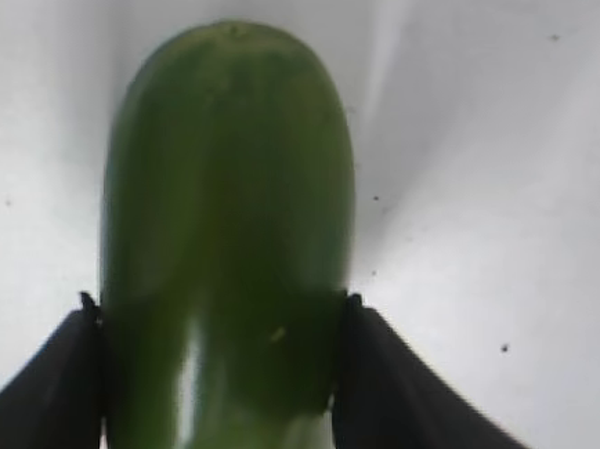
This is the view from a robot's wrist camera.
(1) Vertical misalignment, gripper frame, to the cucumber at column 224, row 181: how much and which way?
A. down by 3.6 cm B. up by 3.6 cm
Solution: B
